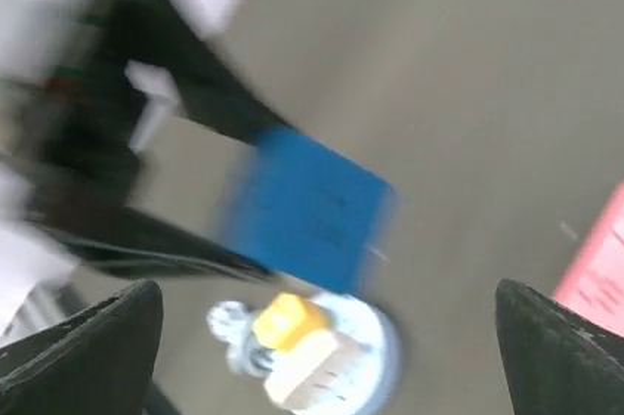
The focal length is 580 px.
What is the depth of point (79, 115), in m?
0.22
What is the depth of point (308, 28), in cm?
68.0
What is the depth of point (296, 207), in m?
0.25
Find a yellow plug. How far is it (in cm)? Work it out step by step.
Pixel: (292, 316)
Endpoints: (257, 338), (315, 305)
Span in pixels = √((315 - 257)² + (338 - 305)²) = 67 px
Real span ≈ 5.0 cm
Distance = focal length × real span / span in pixels = 580 × 5.0 / 67 = 43.3 cm
